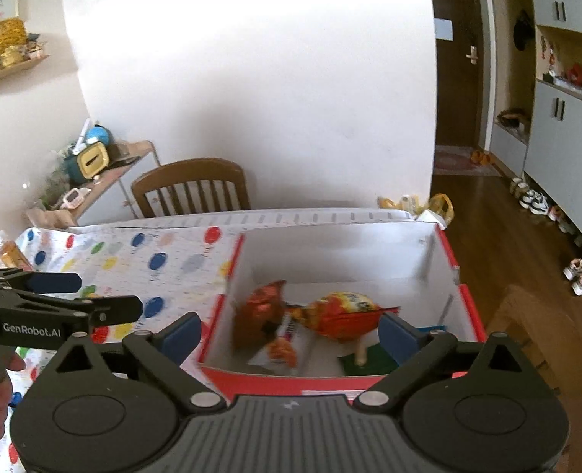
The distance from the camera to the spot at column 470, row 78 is 203.6 cm.
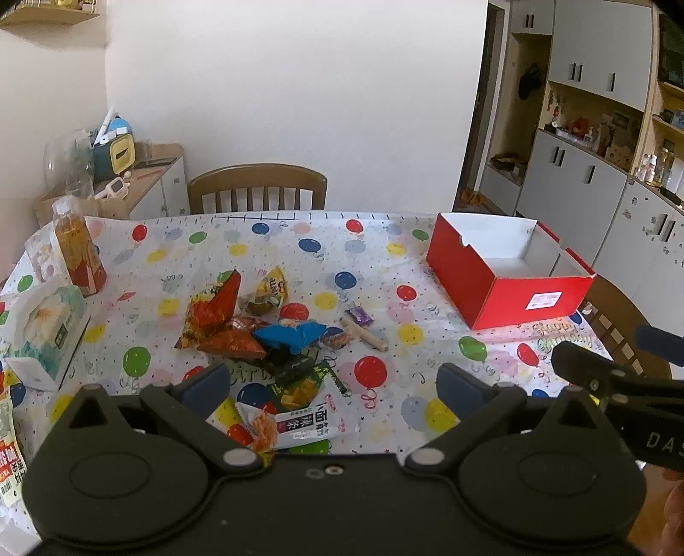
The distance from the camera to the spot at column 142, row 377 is 35.5 cm.
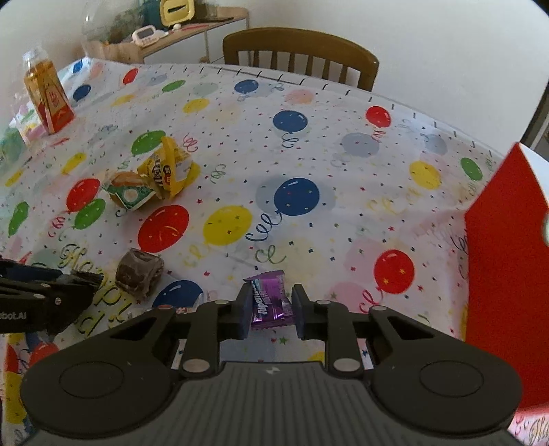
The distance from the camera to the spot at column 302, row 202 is 22.5 cm.
